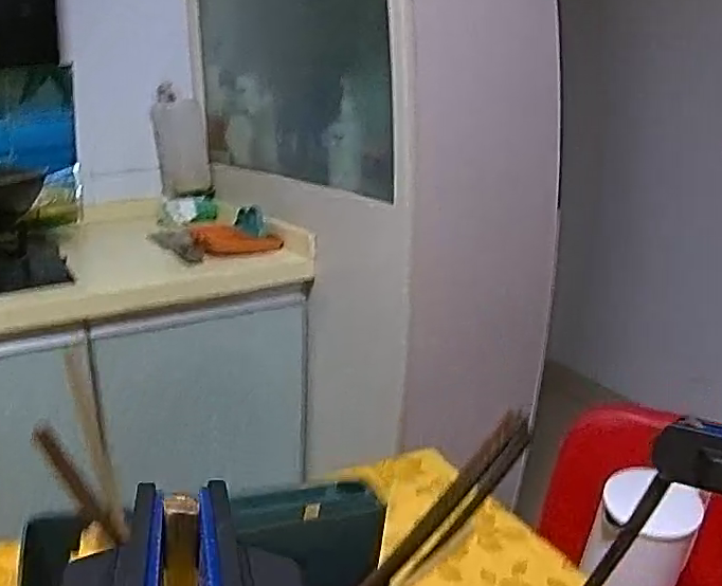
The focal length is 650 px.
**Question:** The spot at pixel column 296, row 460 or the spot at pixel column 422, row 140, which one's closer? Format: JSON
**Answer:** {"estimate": "spot at pixel column 422, row 140"}

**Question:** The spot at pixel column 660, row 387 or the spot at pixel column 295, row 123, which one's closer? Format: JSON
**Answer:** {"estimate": "spot at pixel column 295, row 123"}

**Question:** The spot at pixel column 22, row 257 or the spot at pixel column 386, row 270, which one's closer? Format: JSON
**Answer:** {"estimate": "spot at pixel column 386, row 270"}

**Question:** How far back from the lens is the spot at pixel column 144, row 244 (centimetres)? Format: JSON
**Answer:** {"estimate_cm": 122.2}

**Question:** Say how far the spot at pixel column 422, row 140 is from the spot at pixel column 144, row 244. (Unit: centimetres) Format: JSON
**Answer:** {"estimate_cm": 63.3}

